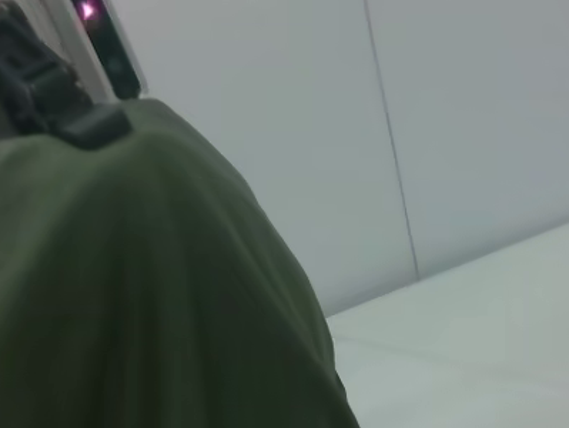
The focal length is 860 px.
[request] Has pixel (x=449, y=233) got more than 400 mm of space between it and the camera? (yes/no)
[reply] Yes
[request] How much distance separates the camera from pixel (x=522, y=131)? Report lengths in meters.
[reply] It's about 1.133 m away.
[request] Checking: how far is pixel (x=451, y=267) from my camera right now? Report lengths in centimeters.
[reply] 109.1 cm, roughly.
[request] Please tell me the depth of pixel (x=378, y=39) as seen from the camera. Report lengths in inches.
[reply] 40.5 in, roughly.
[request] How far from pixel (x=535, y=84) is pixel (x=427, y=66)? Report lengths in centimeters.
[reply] I'd say 17.4 cm.
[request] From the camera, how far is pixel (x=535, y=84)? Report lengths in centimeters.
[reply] Roughly 113.7 cm from the viewpoint.
